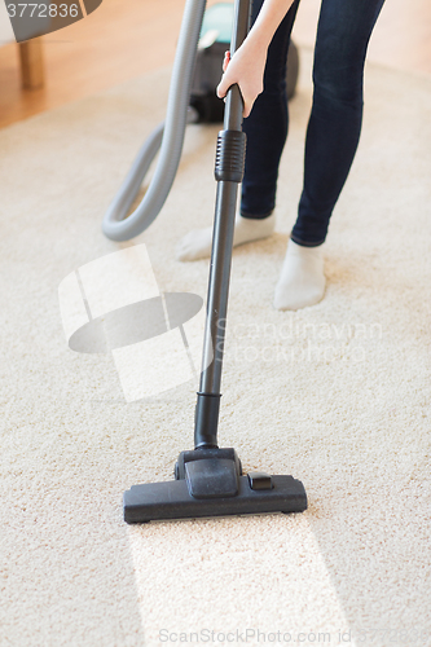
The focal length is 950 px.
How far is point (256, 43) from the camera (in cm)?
143.9
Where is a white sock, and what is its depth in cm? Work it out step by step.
Position in the image: (240, 237)
Edges: (176, 251), (275, 221)
Size in the image = sqrt((275 - 176)^2 + (251 - 221)^2) = 103 px
Actual size ≈ 22.6 cm
Depth = focal length * actual size / size in the image = 950 * 22.6 / 103 = 208.4 cm
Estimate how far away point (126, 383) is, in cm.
170.6
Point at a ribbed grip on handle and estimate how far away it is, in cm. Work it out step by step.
Position in the image: (231, 157)
Edges: (228, 181), (233, 131)
Size in the image = sqrt((233 - 228)^2 + (181 - 131)^2) = 50 px
Actual size ≈ 7.7 cm
Depth = focal length * actual size / size in the image = 950 * 7.7 / 50 = 146.3 cm
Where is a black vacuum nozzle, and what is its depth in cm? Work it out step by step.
Position in the image: (212, 491)
Edges: (124, 496), (303, 487)
Size in the image = sqrt((303 - 124)^2 + (496 - 487)^2) = 179 px
Actual size ≈ 26.6 cm
Depth = focal length * actual size / size in the image = 950 * 26.6 / 179 = 141.2 cm
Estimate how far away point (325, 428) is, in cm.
163.2
